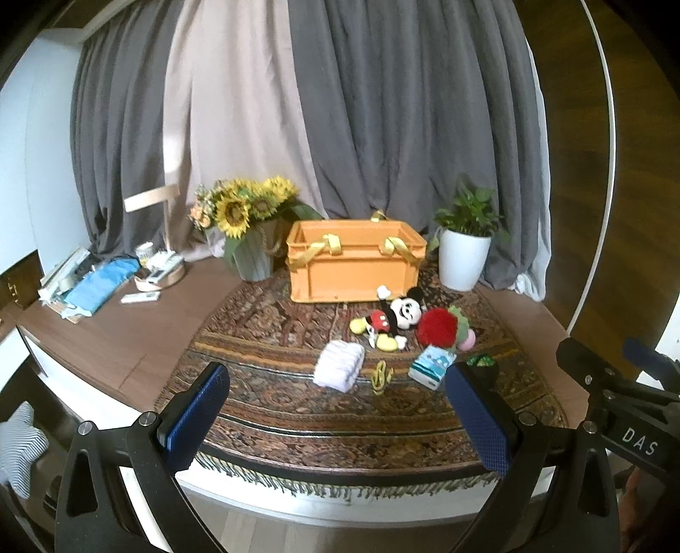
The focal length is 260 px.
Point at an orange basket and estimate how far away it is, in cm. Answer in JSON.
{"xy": [336, 260], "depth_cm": 53.6}
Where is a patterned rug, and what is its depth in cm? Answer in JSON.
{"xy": [284, 431], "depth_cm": 30.5}
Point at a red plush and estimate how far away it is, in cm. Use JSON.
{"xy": [437, 327], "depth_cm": 41.1}
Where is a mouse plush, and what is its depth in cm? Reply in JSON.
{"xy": [402, 314], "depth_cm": 47.3}
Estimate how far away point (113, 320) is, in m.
0.50
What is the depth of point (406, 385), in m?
0.37
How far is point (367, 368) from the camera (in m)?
0.41
